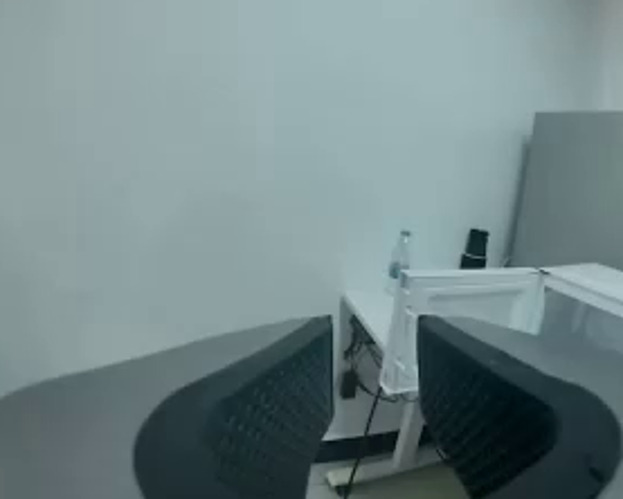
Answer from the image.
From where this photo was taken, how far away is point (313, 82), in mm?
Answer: The depth is 958 mm.
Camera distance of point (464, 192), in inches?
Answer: About 46.2 in from the camera.
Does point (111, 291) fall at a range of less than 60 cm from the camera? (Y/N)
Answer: N
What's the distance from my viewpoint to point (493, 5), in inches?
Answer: It's roughly 38.4 in from the lens.
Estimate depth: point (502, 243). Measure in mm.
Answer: About 1281 mm from the camera.
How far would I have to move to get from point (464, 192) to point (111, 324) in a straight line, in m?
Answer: approx 1.280 m
